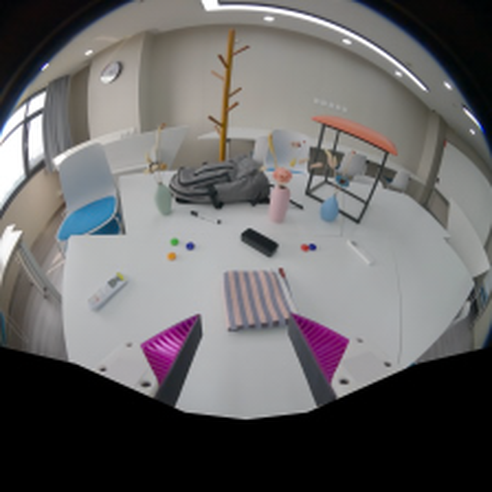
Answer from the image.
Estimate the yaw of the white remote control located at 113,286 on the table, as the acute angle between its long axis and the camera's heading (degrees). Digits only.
27
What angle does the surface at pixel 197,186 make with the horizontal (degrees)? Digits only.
35
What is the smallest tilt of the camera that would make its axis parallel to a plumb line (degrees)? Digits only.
46
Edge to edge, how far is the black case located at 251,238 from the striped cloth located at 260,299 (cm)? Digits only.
7.7
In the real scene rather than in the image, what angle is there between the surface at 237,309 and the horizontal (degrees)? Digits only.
6
